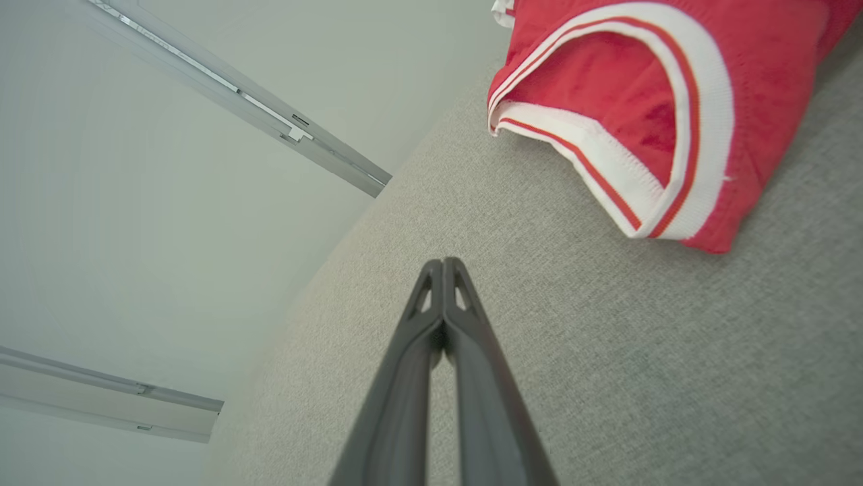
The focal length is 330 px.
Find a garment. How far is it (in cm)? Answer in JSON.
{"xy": [661, 86], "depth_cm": 13.1}
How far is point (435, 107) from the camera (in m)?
0.73
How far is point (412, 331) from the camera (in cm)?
7.7
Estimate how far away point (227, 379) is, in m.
1.08
